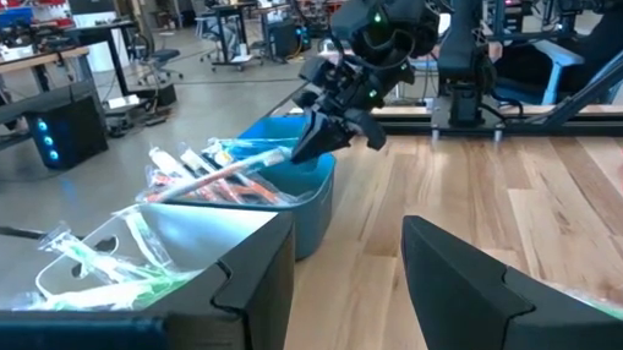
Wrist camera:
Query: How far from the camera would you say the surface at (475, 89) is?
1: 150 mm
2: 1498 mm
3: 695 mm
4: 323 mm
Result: 3
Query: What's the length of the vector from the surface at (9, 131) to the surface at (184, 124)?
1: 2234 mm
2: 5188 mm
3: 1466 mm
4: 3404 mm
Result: 3
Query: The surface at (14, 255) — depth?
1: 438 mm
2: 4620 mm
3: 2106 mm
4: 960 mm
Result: 3
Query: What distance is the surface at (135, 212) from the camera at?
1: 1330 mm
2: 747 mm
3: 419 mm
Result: 3
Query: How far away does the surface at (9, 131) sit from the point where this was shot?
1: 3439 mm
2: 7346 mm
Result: 1
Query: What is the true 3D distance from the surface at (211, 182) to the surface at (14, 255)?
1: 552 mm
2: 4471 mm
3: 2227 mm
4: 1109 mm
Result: 3
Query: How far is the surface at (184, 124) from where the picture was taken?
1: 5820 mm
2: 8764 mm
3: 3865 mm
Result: 3
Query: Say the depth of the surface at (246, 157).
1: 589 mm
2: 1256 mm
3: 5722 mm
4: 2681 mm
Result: 1
